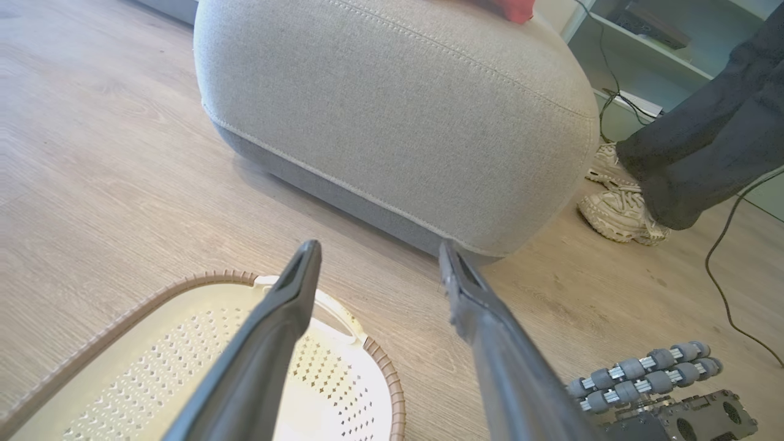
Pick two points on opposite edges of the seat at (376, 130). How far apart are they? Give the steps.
Physical span: about 54.9 cm
Edge pixels: (217, 130), (598, 130)
Span in pixels = 598 - 217 = 381 px
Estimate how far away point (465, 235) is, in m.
0.437
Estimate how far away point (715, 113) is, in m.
0.745
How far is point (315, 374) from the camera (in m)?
0.329
